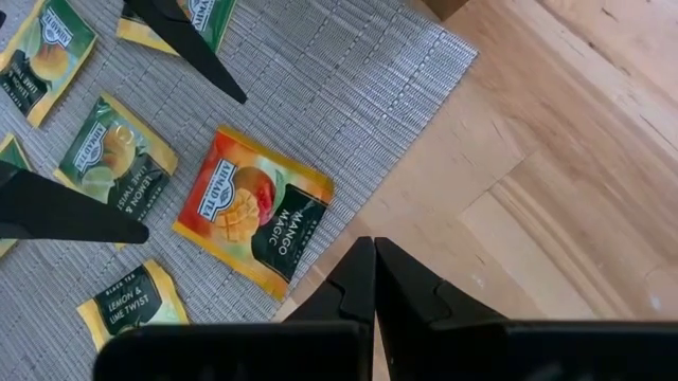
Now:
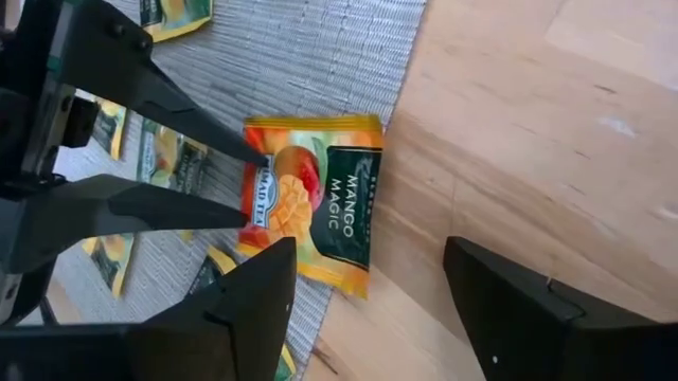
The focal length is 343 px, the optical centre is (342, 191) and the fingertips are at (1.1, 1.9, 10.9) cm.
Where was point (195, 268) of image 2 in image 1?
[118, 271]
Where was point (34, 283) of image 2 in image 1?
out of view
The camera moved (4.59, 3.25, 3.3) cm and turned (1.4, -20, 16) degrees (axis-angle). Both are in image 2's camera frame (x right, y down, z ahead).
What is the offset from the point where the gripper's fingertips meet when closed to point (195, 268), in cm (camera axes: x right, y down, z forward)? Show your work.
Match in image 1: (118, 271)
Lens distortion: small
Without the rotation = (118, 271) rotated by (-1.4, 20, -16) degrees = (286, 305)
Parallax in x = 286 − 195 = 91 px
Pixels from centre = 286 − 342 = -56 px
Depth = (focal length × move right − pixels from centre × move ahead) / parallax = (343 × 4.59 − (-56) × 3.3) / 91 = (1574.37 − (-184.8)) / 91 = 1759.17 / 91 = 19.3 cm
Right of the camera = (x − centre x) × depth / focal length = (195 − 342) × 19.3 / 343 = -8.3 cm
Down from the camera = (y − centre y) × depth / focal length = (268 − 191) × 19.3 / 343 = 4.3 cm
From the fingertips = (right, down, depth) − fingertips = (-8.3, 4.3, 19.3) − (1.1, 1.9, 10.9) = (-9.4, 2.4, 8.4) cm
Would the fingertips close on that exact spot? no
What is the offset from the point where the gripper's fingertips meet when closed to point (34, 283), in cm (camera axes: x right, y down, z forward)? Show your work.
Match in image 1: out of view, so can't triangulate
Depth by eye ≈ 14.1 cm
Right of the camera = (x − centre x) × depth / focal length = (34 − 342) × 14.1 / 343 = -12.7 cm
Down from the camera = (y − centre y) × depth / focal length = (283 − 191) × 14.1 / 343 = 3.8 cm
From the fingertips = (right, down, depth) − fingertips = (-12.7, 3.8, 14.1) − (1.1, 1.9, 10.9) = (-13.8, 1.9, 3.2) cm
Would the fingertips close on that exact spot? no
